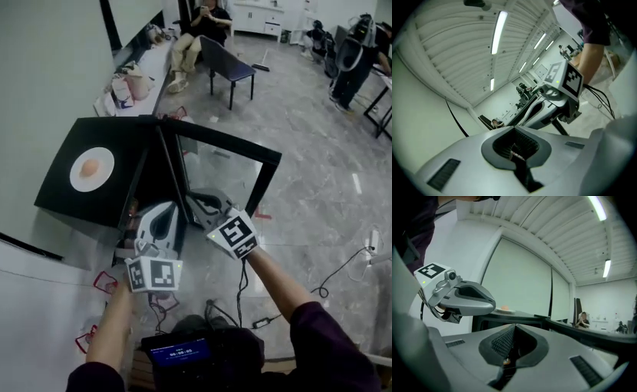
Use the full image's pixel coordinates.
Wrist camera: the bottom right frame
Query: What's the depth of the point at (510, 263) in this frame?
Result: About 107.3cm
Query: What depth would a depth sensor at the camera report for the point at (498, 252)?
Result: About 98.6cm
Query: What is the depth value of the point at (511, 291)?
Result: About 101.9cm
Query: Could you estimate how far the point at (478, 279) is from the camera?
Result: About 67.5cm
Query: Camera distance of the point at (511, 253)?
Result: About 111.5cm
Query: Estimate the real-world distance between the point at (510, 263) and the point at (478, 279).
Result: About 70.2cm
